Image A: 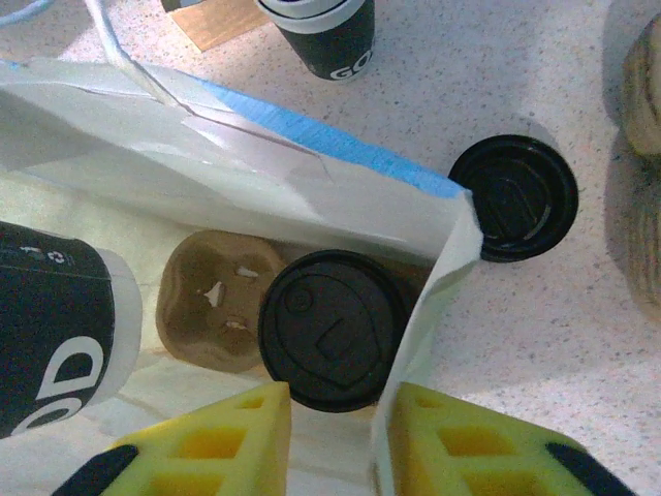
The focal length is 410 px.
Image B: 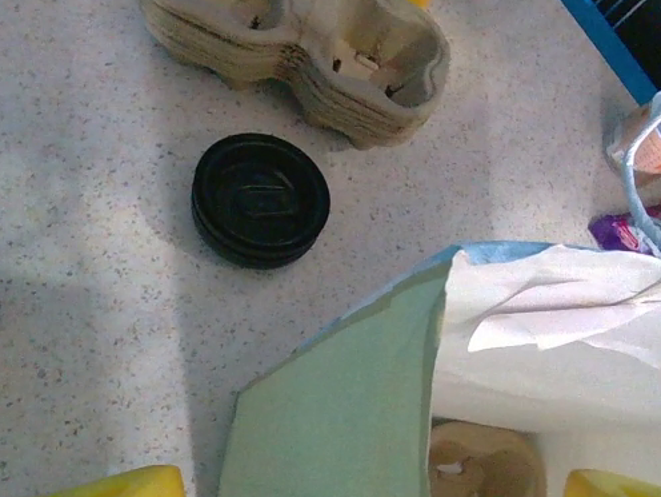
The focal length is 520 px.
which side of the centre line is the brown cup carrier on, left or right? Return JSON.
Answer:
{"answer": "right"}
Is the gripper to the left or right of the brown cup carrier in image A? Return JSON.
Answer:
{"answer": "right"}
